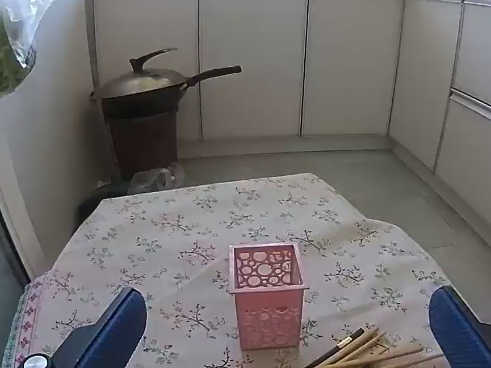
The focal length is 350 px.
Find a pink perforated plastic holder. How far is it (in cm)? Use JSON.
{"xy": [278, 316], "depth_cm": 34.6}
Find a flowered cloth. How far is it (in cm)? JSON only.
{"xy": [357, 262], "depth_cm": 51.7}
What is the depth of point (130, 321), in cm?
9.6
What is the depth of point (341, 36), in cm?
125.6
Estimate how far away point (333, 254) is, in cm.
53.2
